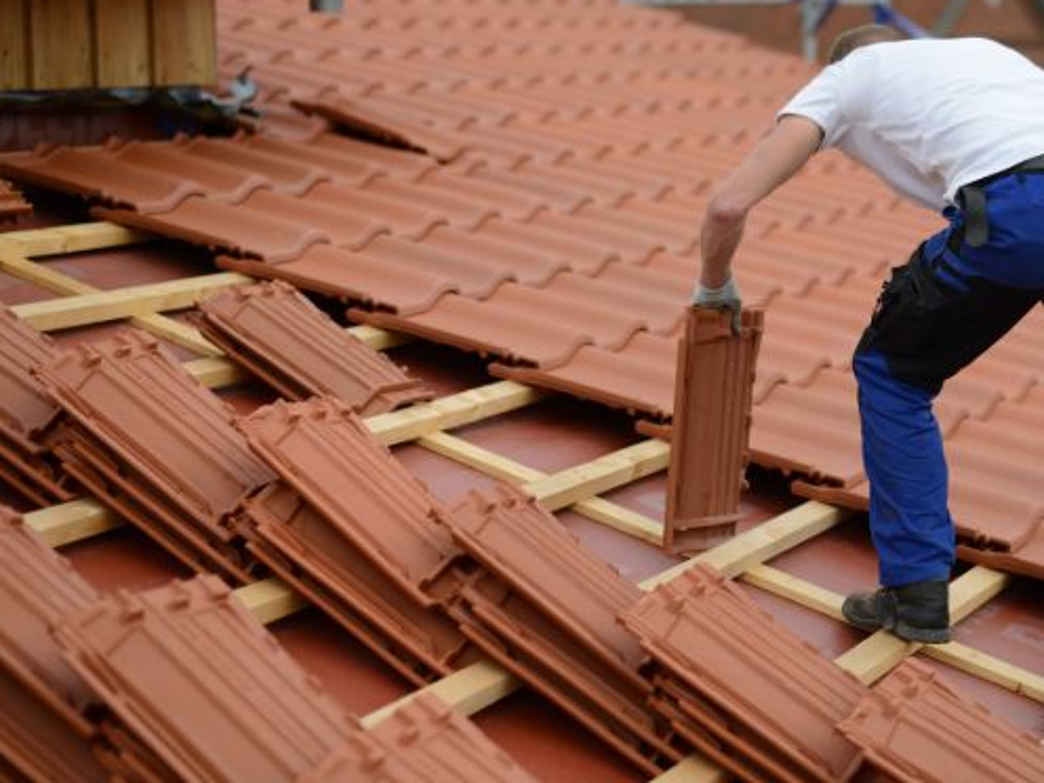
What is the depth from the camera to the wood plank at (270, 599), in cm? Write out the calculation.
Edge pixels: (254, 619), (299, 596)
Physical size parallel to the image plane ~ 8.4 cm
Size in the image = sqrt((299 - 254)**2 + (619 - 596)**2) = 51 px
Focal length ~ 1580 px
Distance = focal length * physical size / size in the image = 1580 * 8.4 / 51 = 260.2 cm
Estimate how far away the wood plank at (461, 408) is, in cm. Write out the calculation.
Edge pixels: (371, 434), (532, 390)
Physical size parallel to the image plane ~ 36.6 cm
Size in the image = sqrt((532 - 371)**2 + (434 - 390)**2) = 167 px
Distance = focal length * physical size / size in the image = 1580 * 36.6 / 167 = 346.3 cm
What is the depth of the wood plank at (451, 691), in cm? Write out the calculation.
Edge pixels: (367, 727), (498, 667)
Physical size parallel to the image plane ~ 22.7 cm
Size in the image = sqrt((498 - 367)**2 + (727 - 667)**2) = 144 px
Distance = focal length * physical size / size in the image = 1580 * 22.7 / 144 = 249.1 cm
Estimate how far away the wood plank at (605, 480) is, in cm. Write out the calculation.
Edge pixels: (530, 497), (670, 446)
Physical size parallel to the image plane ~ 31.0 cm
Size in the image = sqrt((670 - 530)**2 + (497 - 446)**2) = 149 px
Distance = focal length * physical size / size in the image = 1580 * 31.0 / 149 = 328.7 cm
